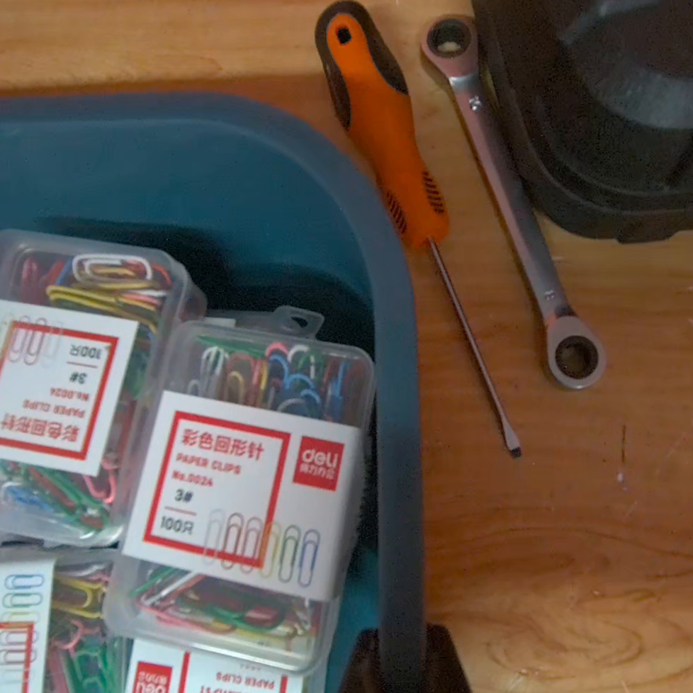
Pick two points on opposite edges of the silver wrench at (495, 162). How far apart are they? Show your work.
Real size ~ 13.8 cm
Endpoints: (437, 19), (586, 387)
Size in pixels = sqrt((586 - 437)**2 + (387 - 19)**2) = 397 px
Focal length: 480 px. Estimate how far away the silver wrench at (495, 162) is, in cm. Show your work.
Distance from the camera = focal length * real size / size in pixels = 480 * 13.8 / 397 = 16.7 cm
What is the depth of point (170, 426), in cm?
11.7
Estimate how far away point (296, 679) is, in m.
0.11
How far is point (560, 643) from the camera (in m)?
0.15
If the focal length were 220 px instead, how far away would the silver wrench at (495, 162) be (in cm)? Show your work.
Distance from the camera = focal length * real size / size in pixels = 220 * 13.8 / 397 = 7.6 cm
